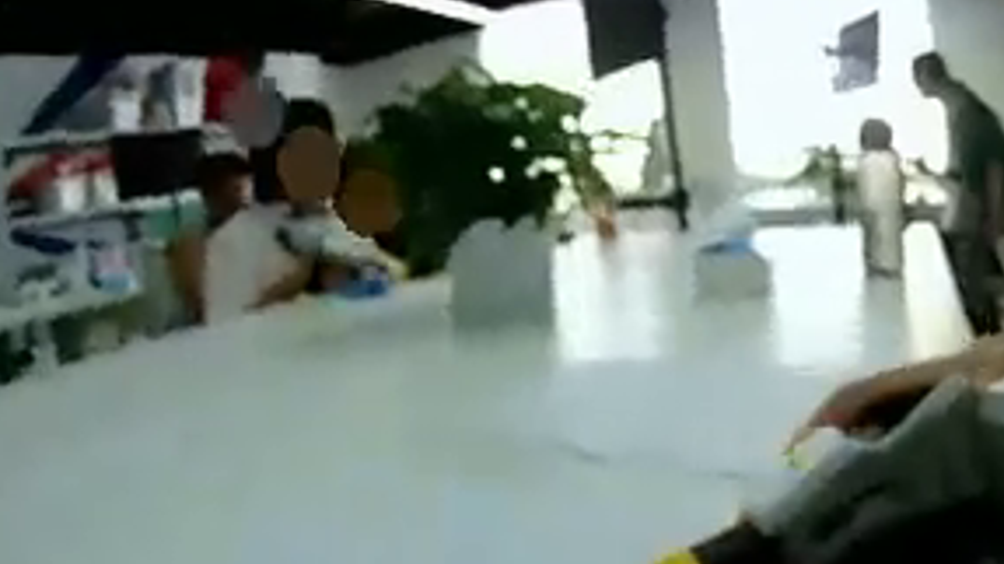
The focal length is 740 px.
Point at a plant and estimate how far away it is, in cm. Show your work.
Pixel: (481, 145)
Edge pixels: (400, 188), (577, 114)
Size in pixels = √((577 - 400)² + (188 - 114)²) = 192 px
Physical size ≈ 23.3 cm
Depth = focal length × physical size / size in pixels = 740 × 23.3 / 192 = 89.8 cm
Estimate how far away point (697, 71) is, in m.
5.716
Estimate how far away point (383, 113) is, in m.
0.837
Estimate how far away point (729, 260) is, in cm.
93.9
